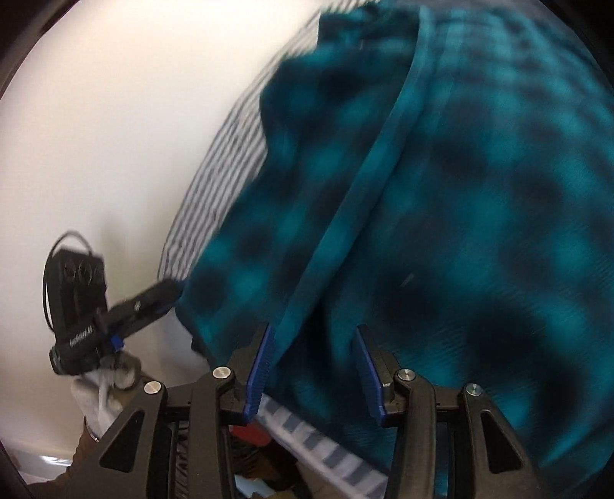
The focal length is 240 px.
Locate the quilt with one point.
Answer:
[307,172]

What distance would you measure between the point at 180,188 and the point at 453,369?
1.767ft

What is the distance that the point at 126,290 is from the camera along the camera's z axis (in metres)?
0.435

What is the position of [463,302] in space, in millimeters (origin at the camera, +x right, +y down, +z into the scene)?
(75, 24, 94)

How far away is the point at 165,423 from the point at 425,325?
0.120 metres

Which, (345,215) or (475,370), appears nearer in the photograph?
(475,370)

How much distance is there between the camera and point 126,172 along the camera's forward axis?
355 millimetres

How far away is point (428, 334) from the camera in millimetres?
102

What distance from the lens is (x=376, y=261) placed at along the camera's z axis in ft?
0.417

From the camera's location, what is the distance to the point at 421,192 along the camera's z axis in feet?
0.397

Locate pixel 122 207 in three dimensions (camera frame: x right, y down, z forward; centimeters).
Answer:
(-37.6, -9.2, 37.4)

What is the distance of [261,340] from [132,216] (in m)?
0.473

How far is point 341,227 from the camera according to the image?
5.16 inches

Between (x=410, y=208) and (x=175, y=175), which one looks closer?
(x=410, y=208)

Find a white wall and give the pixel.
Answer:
[96, 115]

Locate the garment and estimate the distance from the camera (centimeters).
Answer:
(461, 230), 10.3 centimeters

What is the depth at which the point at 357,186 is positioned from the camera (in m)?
0.130

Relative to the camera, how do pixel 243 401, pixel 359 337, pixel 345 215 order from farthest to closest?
pixel 345 215
pixel 359 337
pixel 243 401

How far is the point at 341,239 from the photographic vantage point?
130mm

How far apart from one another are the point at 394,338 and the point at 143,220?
515 mm
